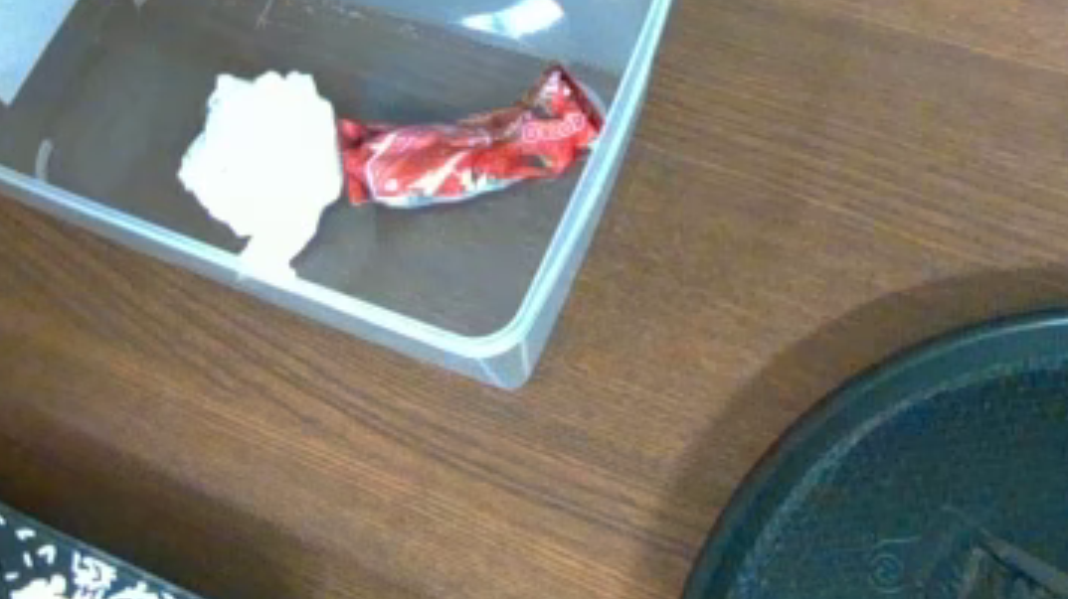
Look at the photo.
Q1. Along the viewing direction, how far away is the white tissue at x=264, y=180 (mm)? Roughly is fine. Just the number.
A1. 444

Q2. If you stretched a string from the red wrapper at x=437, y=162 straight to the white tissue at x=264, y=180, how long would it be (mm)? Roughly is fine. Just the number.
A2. 81

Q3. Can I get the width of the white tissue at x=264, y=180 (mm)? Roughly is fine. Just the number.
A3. 72

